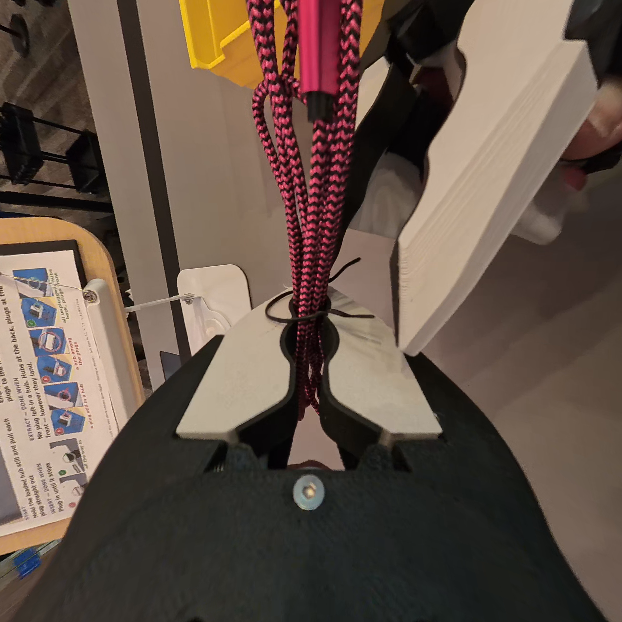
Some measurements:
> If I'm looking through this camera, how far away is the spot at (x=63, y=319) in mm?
250 mm
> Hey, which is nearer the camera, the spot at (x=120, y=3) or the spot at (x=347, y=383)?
The spot at (x=347, y=383)
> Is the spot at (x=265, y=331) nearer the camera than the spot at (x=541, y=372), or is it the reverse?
The spot at (x=265, y=331)
